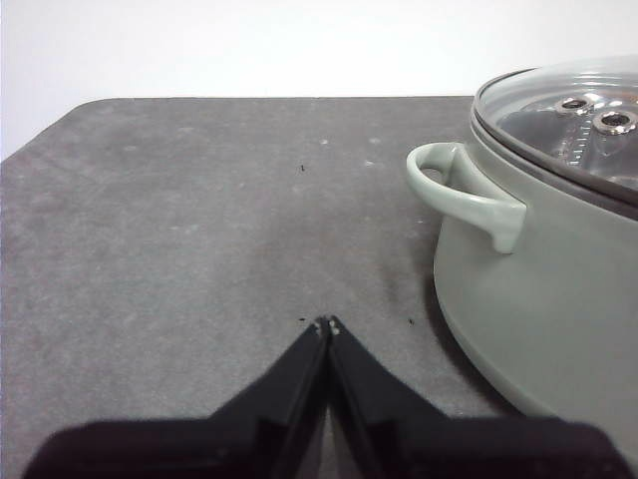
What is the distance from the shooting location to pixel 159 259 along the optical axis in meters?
0.35

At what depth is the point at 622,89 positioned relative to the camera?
300 millimetres

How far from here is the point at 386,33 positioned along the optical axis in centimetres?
68.3

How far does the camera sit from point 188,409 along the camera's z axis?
243 millimetres

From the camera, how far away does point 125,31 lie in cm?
65.9

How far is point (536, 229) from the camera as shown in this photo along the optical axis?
187 mm

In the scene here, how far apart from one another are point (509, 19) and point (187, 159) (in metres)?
0.52

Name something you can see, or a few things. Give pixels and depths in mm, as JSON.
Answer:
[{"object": "steamer", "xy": [539, 288], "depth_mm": 194}]

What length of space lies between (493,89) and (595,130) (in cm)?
7.3

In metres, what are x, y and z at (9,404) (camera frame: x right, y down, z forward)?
(-0.171, 0.089, 0.244)

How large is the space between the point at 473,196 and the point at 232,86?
59.8 cm

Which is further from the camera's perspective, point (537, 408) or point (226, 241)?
point (226, 241)

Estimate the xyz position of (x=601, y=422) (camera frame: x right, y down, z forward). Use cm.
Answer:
(11.4, 7.6, 18.9)

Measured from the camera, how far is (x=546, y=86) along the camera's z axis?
28.7cm

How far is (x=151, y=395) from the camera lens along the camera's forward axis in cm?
25.0

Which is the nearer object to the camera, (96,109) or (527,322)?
(527,322)

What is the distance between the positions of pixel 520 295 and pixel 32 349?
0.914 ft

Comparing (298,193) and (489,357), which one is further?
(298,193)
